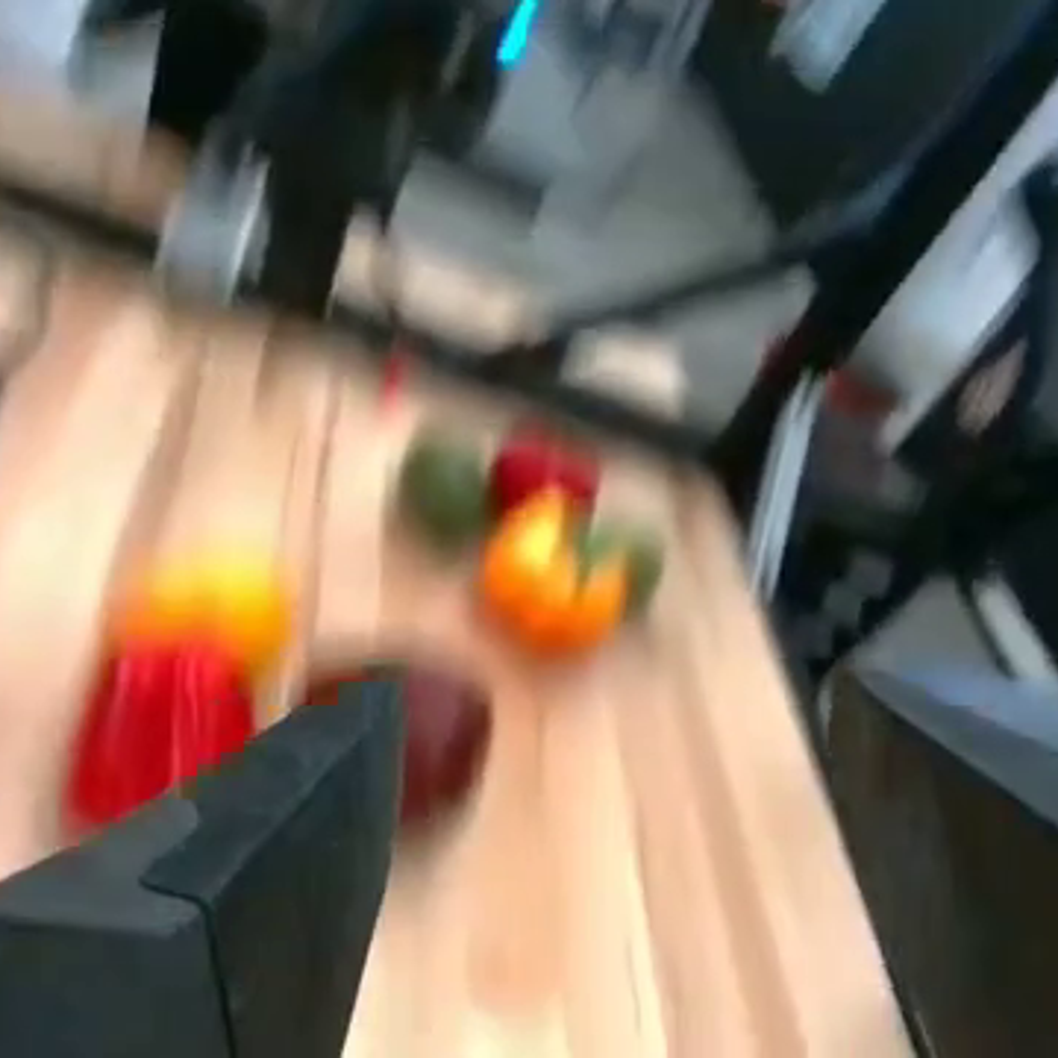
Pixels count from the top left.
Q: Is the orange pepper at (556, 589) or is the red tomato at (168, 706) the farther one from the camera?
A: the orange pepper
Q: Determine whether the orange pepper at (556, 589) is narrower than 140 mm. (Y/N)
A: Y
